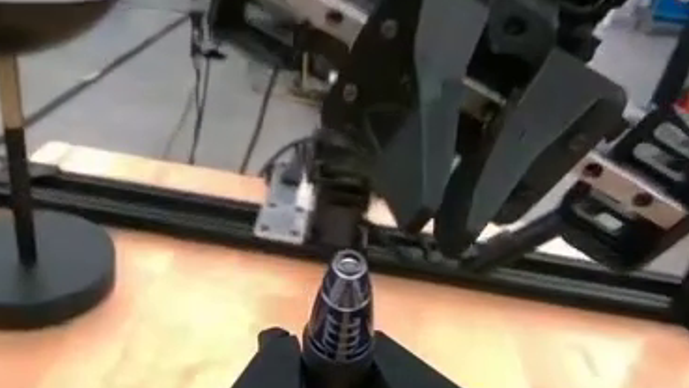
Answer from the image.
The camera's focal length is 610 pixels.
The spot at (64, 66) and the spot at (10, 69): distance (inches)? Looks like 144.1 in.
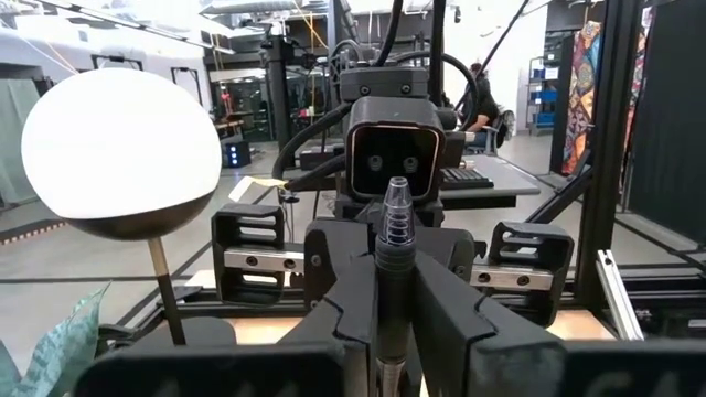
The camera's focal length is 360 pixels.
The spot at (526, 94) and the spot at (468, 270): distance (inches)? Looks like 224.6 in.
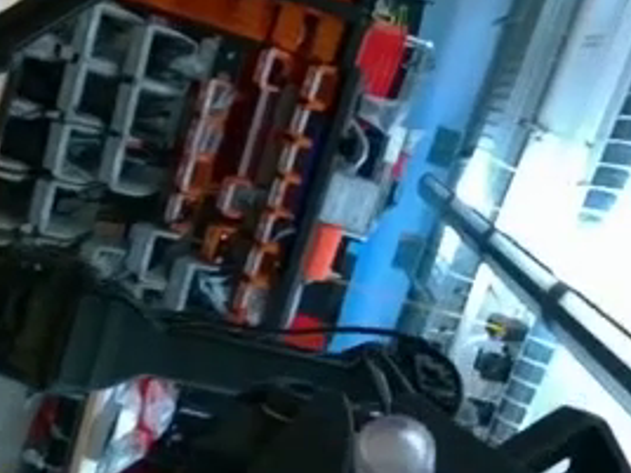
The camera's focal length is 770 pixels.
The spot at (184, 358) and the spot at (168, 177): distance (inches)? Looks like 65.5 in.
